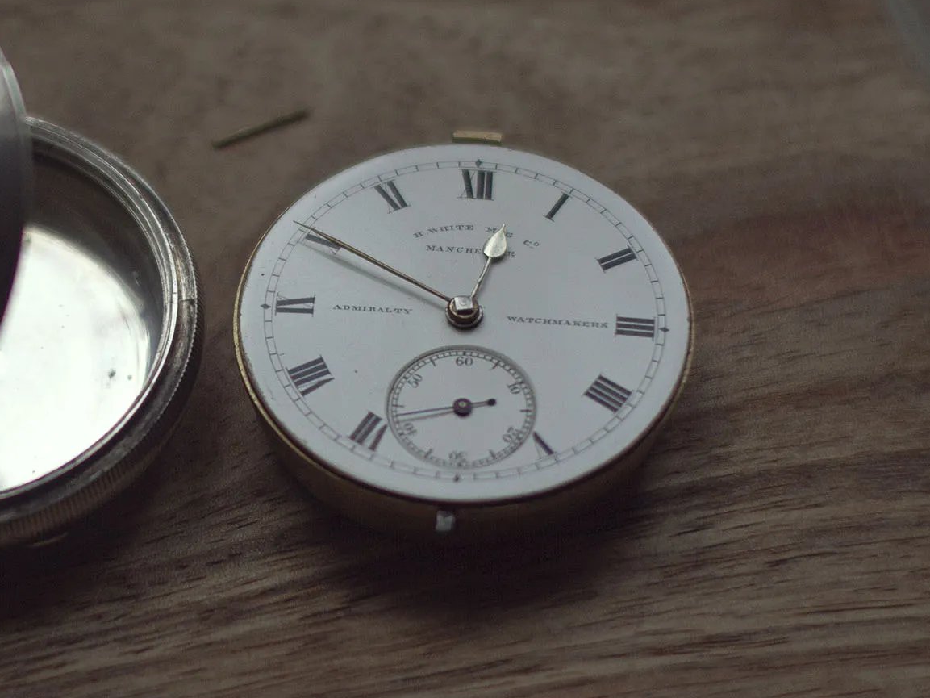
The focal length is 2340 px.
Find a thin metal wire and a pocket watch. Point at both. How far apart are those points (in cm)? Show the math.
Thin metal wire: at (262, 128), depth: about 24.3 cm
Pocket watch: at (461, 337), depth: about 21.3 cm
Difference in the image plane: about 2.8 cm
Depth difference = 24.3 - 21.3 = 3.0 cm
Straight-line distance = sqrt(difference in the image plane^2 + depth difference^2) = sqrt(2.8^2 + 3.0^2) = 4.1 cm
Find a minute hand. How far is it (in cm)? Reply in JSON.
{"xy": [373, 261], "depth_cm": 21.9}
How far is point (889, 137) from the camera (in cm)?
23.7
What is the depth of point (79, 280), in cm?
23.0
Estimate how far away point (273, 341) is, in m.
0.214
